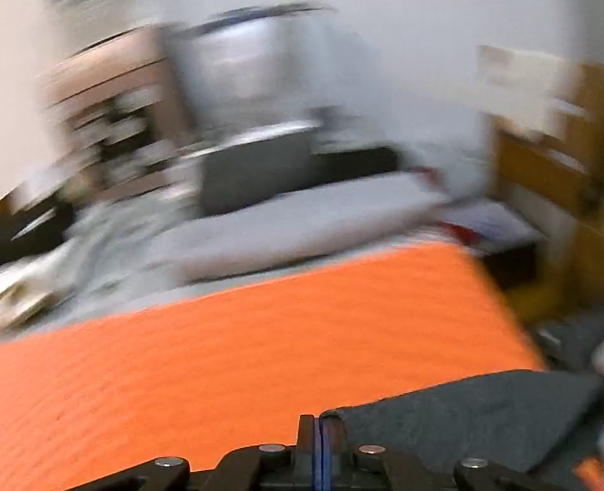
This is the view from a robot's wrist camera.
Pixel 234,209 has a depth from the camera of 620 millimeters.
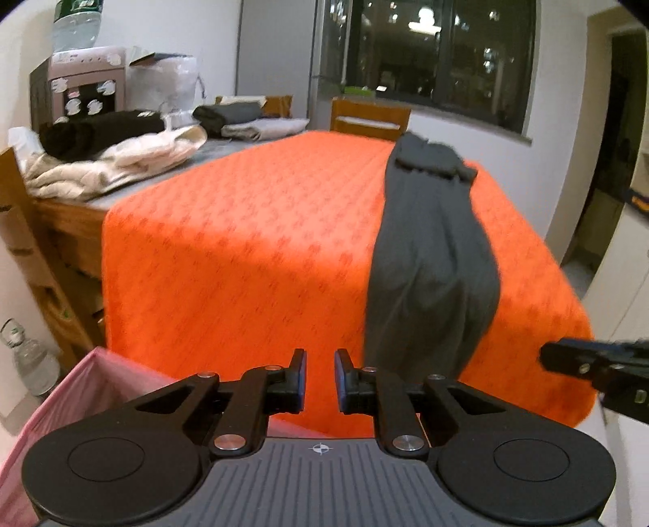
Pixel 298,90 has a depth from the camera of 1459 millimeters.
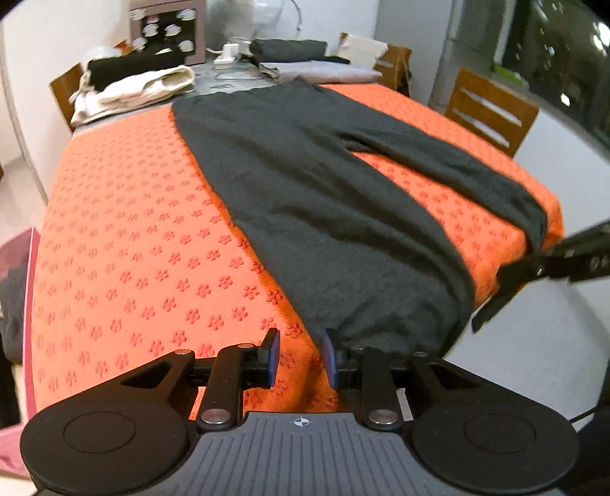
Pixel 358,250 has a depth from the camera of 228 millimeters.
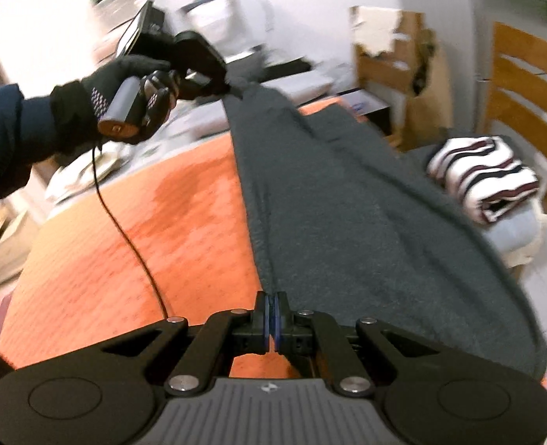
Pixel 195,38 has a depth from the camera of 285 millimeters.
